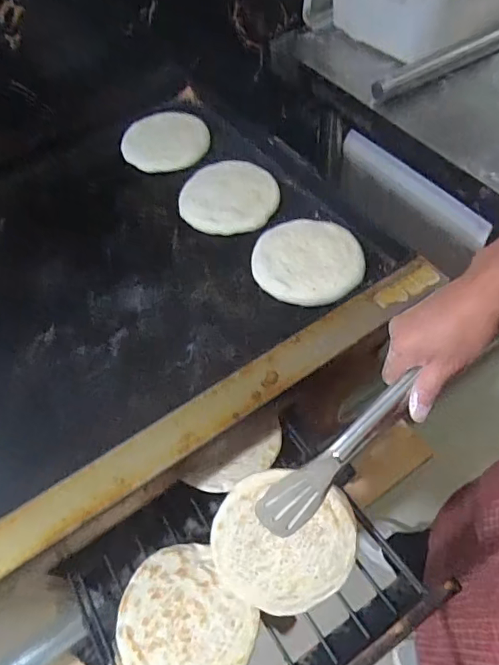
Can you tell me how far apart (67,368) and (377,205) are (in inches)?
30.61

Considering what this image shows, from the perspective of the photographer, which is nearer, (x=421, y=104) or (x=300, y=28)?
(x=421, y=104)

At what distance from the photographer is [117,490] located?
420mm

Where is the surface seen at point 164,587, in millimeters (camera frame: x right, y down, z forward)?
(-77, 233, 460)

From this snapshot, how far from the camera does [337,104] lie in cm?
82.9

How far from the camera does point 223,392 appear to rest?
0.465 metres

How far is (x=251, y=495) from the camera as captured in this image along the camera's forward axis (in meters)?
0.439

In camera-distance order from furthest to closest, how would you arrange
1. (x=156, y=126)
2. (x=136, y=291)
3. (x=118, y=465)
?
(x=156, y=126) > (x=136, y=291) > (x=118, y=465)

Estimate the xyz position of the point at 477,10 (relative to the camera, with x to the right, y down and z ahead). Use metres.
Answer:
(0.366, -0.517, 0.807)

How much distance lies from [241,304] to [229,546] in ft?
0.822

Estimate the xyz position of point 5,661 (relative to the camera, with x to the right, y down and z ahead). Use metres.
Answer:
(-0.274, 0.370, 0.565)

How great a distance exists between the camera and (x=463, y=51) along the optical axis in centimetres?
80.9

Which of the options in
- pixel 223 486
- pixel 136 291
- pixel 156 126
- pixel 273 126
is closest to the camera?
pixel 223 486

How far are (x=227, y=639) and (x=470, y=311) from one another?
0.345 meters

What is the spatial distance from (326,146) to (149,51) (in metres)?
0.434

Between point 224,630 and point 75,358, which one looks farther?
point 75,358

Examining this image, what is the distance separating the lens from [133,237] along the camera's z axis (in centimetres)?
62.7

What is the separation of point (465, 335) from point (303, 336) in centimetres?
15.3

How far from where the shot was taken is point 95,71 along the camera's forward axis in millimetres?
796

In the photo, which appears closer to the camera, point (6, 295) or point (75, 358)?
point (75, 358)

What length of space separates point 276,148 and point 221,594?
54.7 centimetres

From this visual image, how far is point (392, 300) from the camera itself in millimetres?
509

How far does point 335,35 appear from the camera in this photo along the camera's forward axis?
91.0 centimetres
